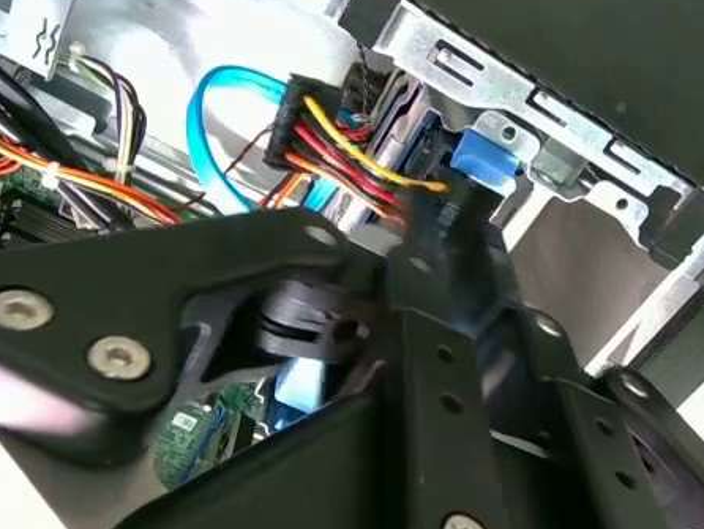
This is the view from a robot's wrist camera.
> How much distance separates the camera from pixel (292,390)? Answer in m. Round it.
0.19 m.
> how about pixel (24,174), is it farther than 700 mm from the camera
No.
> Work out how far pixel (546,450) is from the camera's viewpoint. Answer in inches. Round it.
4 in.
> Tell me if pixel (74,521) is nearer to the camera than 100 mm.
Yes.
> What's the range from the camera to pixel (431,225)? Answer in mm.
140 mm.
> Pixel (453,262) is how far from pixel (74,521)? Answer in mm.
107 mm.
